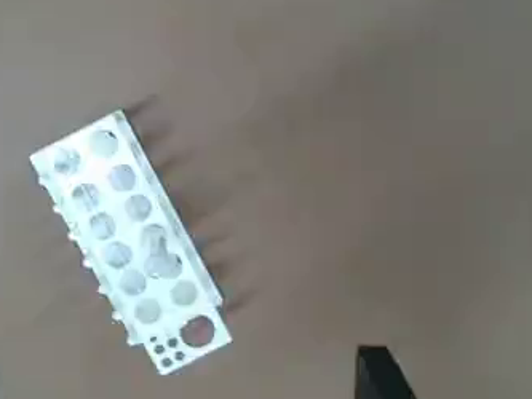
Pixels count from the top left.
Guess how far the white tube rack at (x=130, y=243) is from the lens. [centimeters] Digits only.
52.1
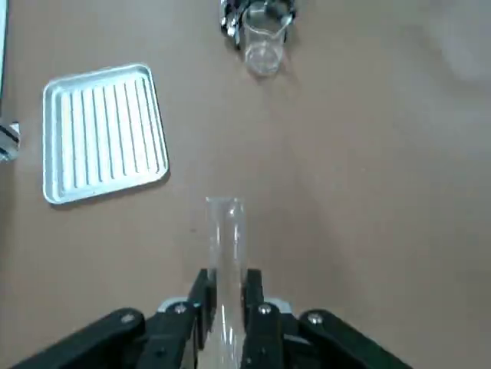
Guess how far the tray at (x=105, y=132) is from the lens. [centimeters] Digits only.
51.8
